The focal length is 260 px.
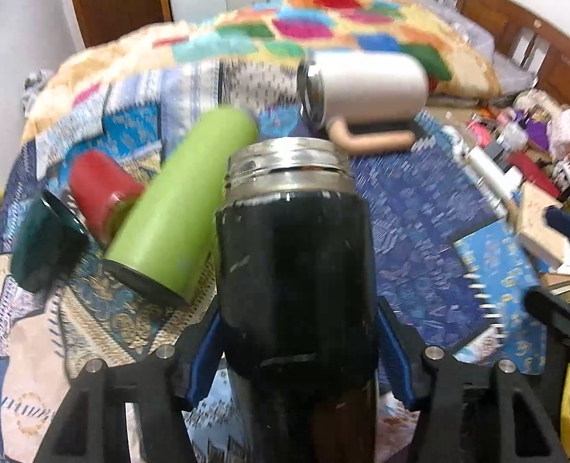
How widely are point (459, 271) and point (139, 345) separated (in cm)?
25.7

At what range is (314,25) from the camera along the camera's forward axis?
57.4 centimetres

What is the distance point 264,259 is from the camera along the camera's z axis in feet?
0.27

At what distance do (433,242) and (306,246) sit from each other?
16.7 cm

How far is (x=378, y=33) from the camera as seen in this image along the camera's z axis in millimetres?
582

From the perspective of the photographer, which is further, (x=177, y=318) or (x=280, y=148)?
(x=177, y=318)

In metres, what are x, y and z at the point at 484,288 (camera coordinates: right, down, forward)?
(0.168, 0.048, 0.172)

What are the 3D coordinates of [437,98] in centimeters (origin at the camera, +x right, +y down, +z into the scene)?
(45.7, -41.0, 62.9)

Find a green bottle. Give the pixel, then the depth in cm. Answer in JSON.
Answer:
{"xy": [185, 205], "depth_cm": 16.0}

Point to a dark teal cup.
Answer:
[44,244]

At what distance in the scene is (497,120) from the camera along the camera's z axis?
2.010 ft

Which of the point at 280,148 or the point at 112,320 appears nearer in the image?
the point at 280,148

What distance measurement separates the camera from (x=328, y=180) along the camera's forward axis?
91 millimetres

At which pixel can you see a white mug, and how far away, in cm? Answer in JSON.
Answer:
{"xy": [365, 86], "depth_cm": 22.2}

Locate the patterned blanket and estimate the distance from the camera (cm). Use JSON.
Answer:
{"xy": [420, 222], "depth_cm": 20.9}

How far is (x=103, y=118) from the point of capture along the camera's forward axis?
36.5 centimetres

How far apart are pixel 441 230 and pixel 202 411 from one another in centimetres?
23.4

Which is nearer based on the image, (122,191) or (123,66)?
(122,191)

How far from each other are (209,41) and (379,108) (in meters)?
0.43

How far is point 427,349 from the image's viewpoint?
70 millimetres

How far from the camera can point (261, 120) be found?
0.955 ft

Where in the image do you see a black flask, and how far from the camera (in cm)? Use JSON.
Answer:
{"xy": [296, 257], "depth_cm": 8.1}

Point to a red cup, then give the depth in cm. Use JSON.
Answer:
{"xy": [102, 188], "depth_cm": 17.4}
